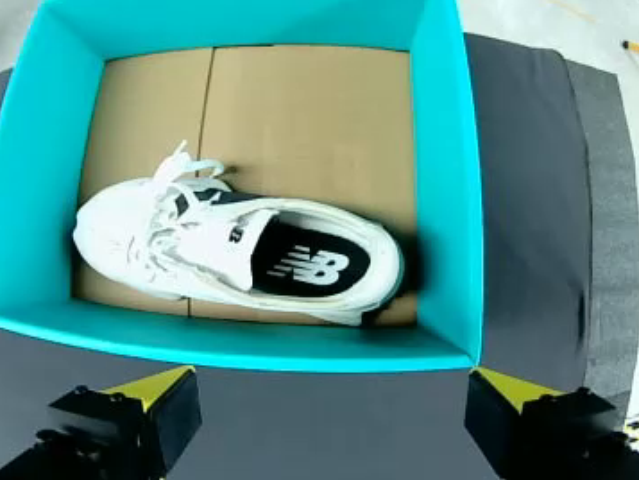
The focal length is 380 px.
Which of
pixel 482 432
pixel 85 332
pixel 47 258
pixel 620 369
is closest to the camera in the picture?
pixel 482 432

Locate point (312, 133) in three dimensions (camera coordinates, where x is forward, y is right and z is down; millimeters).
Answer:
(349, -7, -102)

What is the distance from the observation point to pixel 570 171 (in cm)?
34.7

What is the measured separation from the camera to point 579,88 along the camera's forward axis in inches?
14.07

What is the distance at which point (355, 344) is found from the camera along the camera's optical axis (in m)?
0.24

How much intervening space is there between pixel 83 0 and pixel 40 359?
1.276 feet

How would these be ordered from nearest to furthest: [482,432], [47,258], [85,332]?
1. [482,432]
2. [85,332]
3. [47,258]

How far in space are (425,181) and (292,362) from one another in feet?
0.65

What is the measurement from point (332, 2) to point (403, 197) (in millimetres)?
193

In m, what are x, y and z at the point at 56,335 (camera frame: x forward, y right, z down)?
(0.203, -0.178, 0.064)

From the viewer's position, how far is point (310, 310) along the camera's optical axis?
0.24 metres

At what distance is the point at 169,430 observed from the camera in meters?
0.09

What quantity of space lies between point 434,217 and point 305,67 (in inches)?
7.94

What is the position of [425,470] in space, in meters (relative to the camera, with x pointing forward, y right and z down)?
(0.322, 0.105, 0.236)

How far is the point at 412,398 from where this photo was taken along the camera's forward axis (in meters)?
0.33

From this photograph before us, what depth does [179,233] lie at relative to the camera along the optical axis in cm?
25.5

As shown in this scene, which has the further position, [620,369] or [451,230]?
[620,369]

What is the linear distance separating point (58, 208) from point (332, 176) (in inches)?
11.01

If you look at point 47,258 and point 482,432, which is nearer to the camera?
point 482,432

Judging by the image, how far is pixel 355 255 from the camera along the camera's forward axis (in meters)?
0.29

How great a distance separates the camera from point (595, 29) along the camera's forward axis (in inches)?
46.20

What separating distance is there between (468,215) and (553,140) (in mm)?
240

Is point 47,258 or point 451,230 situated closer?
point 451,230
